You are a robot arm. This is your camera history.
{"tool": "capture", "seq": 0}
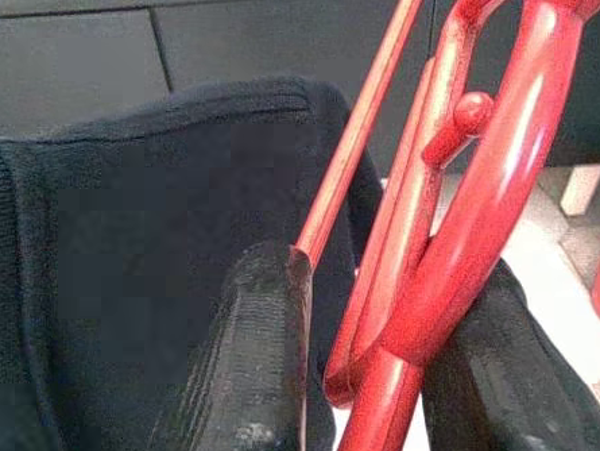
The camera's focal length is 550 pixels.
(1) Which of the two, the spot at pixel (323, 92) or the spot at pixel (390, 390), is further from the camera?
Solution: the spot at pixel (323, 92)
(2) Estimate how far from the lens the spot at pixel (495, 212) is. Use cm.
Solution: 6.0 cm
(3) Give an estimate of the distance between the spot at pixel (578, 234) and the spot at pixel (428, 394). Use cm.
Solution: 113.0 cm
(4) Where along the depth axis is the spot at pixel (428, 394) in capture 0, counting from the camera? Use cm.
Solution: 7.7 cm
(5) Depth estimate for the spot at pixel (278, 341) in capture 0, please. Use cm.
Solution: 6.6 cm
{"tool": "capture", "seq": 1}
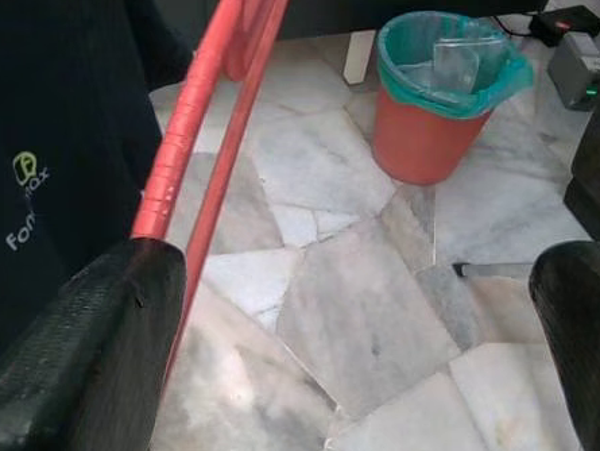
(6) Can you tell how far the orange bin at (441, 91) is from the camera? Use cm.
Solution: 91.6 cm
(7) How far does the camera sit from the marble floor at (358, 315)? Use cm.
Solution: 94.3 cm
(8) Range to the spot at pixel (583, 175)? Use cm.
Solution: 105.1 cm
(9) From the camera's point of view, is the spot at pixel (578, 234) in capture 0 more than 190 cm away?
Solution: no
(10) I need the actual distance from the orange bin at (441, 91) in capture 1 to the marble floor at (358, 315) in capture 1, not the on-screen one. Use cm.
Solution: 40.5 cm
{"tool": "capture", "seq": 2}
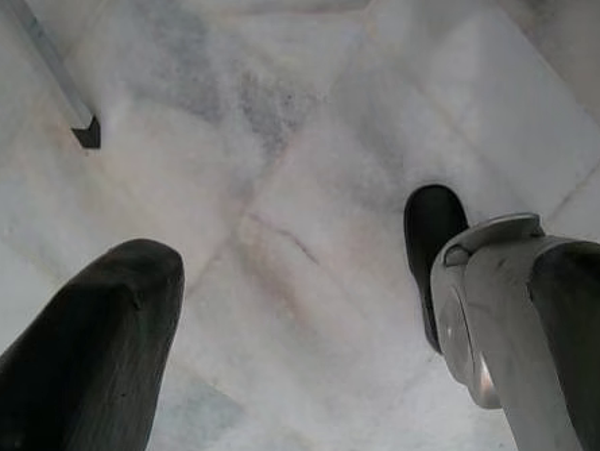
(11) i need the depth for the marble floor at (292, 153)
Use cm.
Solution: 61.8 cm
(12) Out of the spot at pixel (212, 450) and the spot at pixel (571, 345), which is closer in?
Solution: the spot at pixel (571, 345)
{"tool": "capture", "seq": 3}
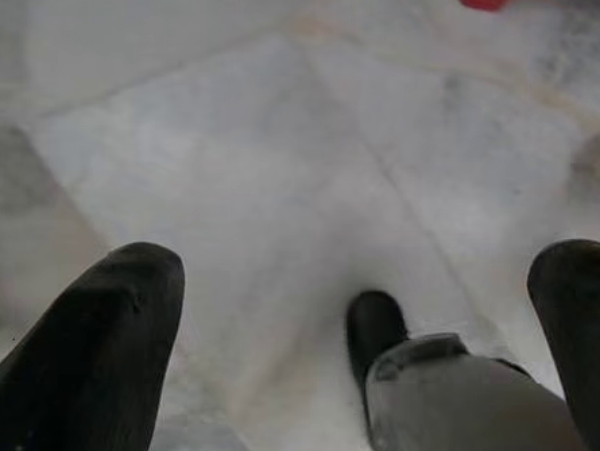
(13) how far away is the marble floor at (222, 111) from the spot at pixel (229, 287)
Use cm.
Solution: 20.0 cm
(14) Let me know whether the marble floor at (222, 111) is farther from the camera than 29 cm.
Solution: yes
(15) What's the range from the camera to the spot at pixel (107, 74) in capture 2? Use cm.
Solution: 63.3 cm
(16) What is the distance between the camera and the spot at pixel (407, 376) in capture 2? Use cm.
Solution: 62.6 cm
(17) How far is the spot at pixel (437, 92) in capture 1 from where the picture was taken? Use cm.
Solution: 90.8 cm
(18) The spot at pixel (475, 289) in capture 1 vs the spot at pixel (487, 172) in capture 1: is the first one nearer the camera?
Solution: yes
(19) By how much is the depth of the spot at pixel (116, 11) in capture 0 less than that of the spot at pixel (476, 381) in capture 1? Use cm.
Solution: 18.8 cm
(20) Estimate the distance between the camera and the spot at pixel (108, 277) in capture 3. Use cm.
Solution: 8.0 cm
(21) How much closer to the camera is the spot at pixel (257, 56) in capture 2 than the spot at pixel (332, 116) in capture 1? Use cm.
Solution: 62.7 cm
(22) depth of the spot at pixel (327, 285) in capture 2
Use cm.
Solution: 62.8 cm
